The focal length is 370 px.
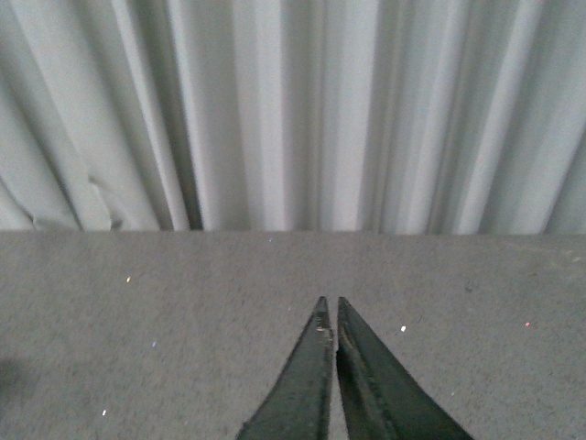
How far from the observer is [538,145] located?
1.971 feet

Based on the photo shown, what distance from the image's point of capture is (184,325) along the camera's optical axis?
47.4cm

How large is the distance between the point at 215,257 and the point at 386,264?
0.280 metres

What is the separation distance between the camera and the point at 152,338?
1.500ft

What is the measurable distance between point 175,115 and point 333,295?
389 mm

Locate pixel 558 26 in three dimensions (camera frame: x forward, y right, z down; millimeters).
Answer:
(510, 374, -279)

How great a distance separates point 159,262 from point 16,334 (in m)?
0.204

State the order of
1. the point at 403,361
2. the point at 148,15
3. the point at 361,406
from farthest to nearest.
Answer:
the point at 148,15
the point at 403,361
the point at 361,406

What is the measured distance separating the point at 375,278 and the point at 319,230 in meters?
0.198

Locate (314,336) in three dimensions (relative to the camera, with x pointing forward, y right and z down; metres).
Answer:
(0.081, 0.005, 0.025)

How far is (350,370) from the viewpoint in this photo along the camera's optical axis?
0.078 metres

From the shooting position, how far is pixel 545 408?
0.372m

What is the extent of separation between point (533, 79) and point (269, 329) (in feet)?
1.779

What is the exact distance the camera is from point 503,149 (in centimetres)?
61.0

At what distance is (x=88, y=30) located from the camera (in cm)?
50.7

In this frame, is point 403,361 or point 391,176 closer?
point 403,361

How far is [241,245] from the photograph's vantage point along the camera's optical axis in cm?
63.7

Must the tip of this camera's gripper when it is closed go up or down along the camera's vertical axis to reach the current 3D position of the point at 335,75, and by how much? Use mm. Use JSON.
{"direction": "up", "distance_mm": 255}

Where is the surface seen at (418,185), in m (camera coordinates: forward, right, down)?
(0.630, 0.217, -0.067)

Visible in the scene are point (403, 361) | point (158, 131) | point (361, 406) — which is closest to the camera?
point (361, 406)

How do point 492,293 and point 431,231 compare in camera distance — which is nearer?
point 492,293

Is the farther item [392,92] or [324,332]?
[392,92]

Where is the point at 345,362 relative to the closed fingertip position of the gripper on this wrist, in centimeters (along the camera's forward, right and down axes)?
(-1.9, 0.4, 0.8)

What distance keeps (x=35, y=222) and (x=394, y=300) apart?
2.138ft

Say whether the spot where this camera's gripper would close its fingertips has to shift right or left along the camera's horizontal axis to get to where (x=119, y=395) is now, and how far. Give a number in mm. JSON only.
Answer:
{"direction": "left", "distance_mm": 196}

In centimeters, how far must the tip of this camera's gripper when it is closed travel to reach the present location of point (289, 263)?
49.2

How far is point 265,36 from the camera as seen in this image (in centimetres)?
52.3
